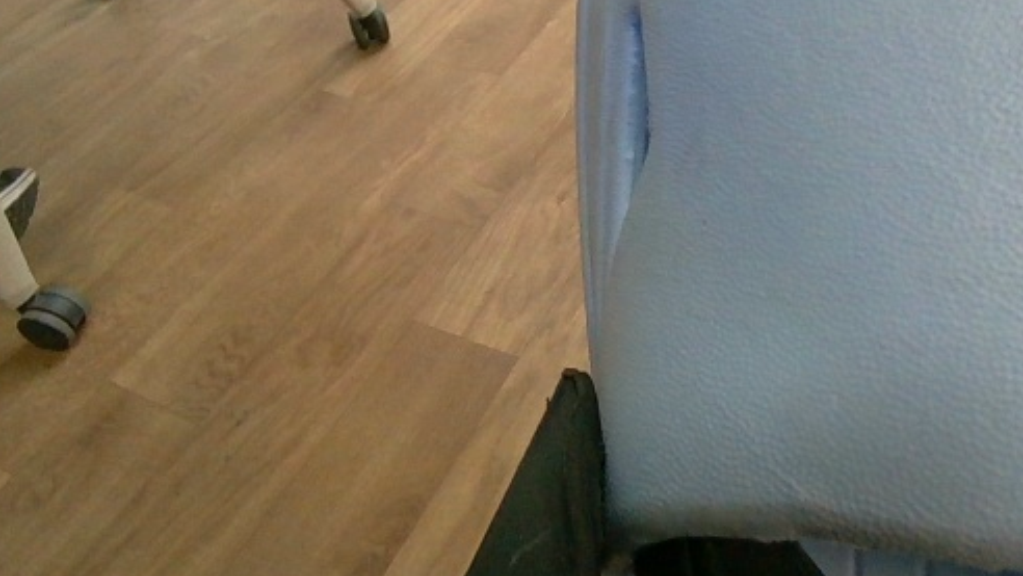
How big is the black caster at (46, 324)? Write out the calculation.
Physical size ≈ 5.7 cm
Edges: (35, 345), (66, 289)
Size in the image = sqrt((66 - 35)^2 + (345 - 289)^2) = 64 px
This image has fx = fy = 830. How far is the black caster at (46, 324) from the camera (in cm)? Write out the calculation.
Distance from the camera = focal length * physical size / size in the image = 830 * 5.7 / 64 = 73.9 cm
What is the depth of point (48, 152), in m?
0.986
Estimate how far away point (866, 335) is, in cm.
6.3
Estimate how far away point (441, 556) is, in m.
0.578
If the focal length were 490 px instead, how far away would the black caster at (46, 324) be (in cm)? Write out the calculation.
Distance from the camera = focal length * physical size / size in the image = 490 * 5.7 / 64 = 43.6 cm
